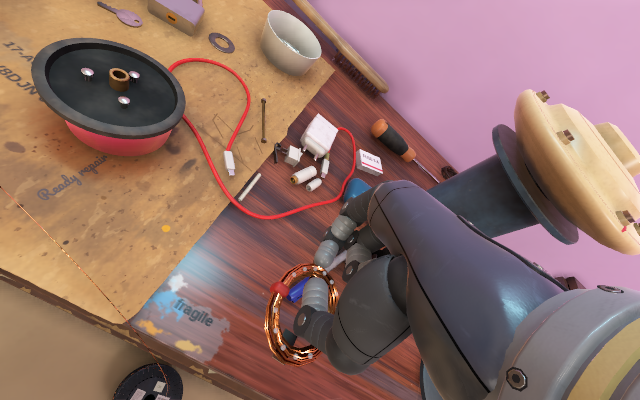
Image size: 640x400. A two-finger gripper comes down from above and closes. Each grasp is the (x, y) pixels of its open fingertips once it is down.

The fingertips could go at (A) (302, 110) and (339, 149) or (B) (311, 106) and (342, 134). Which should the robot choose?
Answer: A

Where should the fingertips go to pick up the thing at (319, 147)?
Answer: [[297, 127], [331, 155]]

